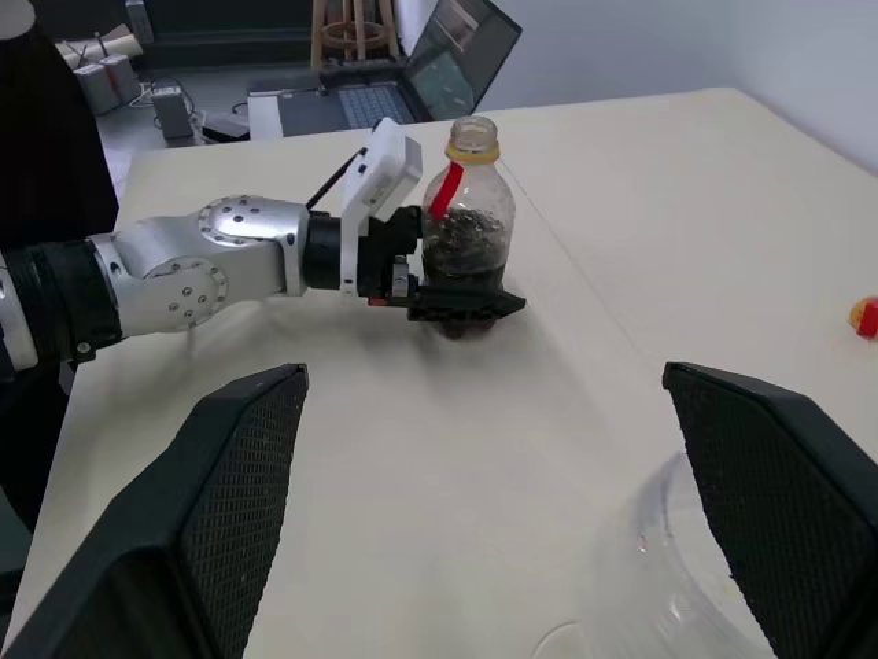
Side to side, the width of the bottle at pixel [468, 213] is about 6.0 centimetres.
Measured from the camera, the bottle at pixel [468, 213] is 34.9 centimetres away.
